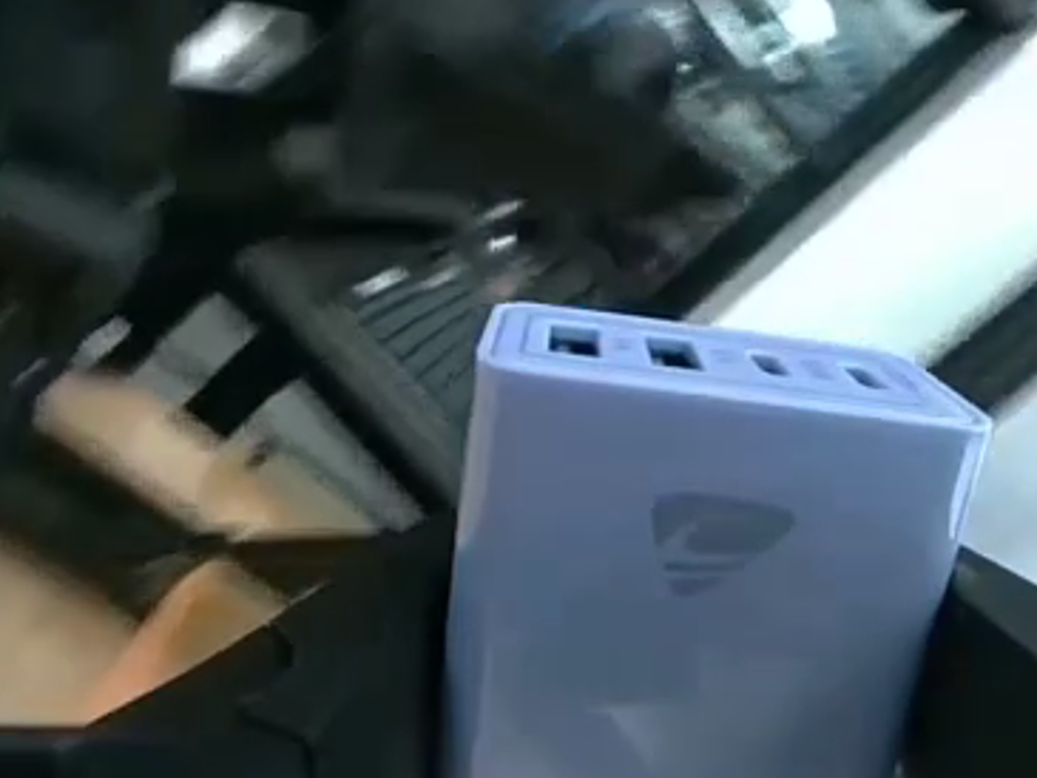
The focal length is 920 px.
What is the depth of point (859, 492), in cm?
8.0
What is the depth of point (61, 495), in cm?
43.0
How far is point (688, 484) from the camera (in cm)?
8.0
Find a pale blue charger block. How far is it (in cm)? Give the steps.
Location: (706, 594)
Edge pixels: (453, 591), (924, 649)
Span in the image = √((924 - 453)² + (649 - 591)²) = 475 px
Physical span ≈ 4.4 cm
Distance = focal length × physical span / span in the image = 920 × 4.4 / 475 = 8.5 cm
